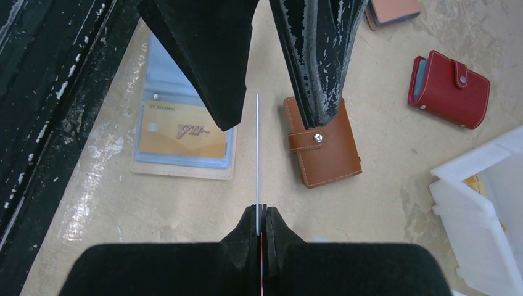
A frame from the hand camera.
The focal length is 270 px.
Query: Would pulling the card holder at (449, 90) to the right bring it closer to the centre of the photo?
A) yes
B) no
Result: B)
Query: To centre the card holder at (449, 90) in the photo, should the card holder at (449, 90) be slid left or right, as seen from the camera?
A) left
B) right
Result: A)
